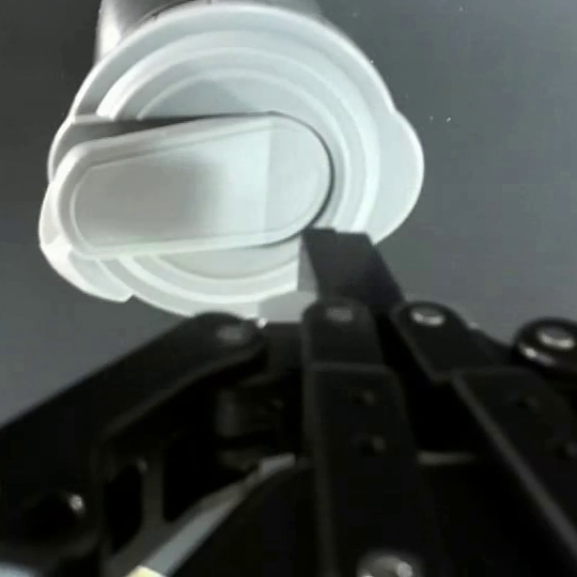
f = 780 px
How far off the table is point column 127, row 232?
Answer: About 23.8cm.
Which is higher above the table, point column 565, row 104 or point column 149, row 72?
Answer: Point column 149, row 72.
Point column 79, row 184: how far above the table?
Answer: About 24.1cm.
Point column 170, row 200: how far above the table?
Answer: About 24.0cm.
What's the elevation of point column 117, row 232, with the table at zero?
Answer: About 23.8cm.
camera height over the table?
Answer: About 42.2cm.
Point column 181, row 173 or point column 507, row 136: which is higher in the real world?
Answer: Point column 181, row 173.
